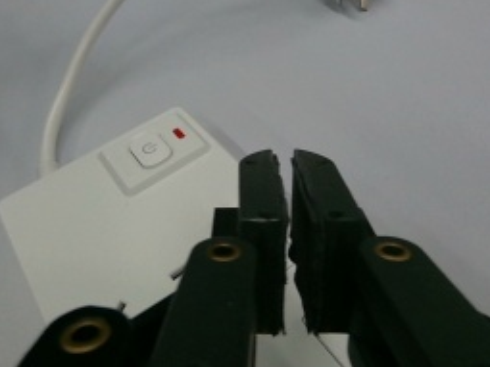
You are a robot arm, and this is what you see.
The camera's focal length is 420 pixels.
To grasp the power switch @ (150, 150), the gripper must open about 0.5in.
